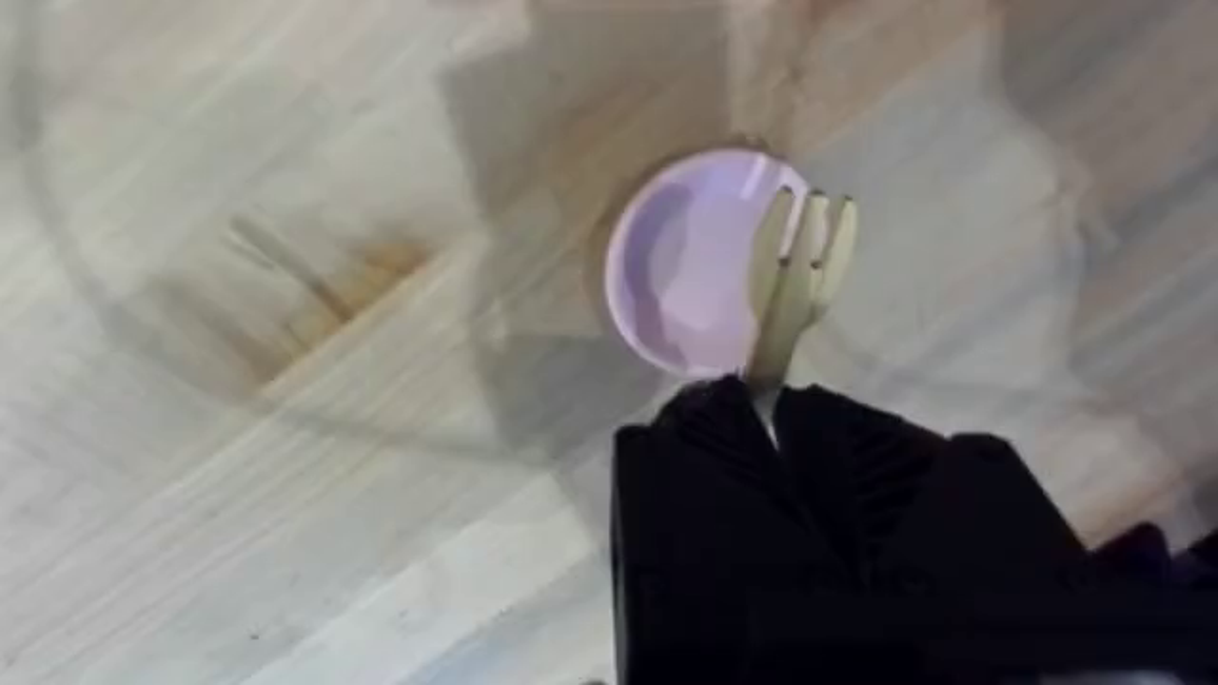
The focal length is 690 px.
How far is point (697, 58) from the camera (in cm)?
21.6
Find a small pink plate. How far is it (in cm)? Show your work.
Position in the image: (680, 267)
Edge pixels: (654, 365), (733, 148)
Apparent size = sqrt((733 - 654)**2 + (365 - 148)**2) = 231 px
Actual size ~ 7.8 cm
Distance = focal length * actual size / apparent size = 690 * 7.8 / 231 = 23.3 cm
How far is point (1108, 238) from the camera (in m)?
0.275
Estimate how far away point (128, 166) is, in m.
0.199
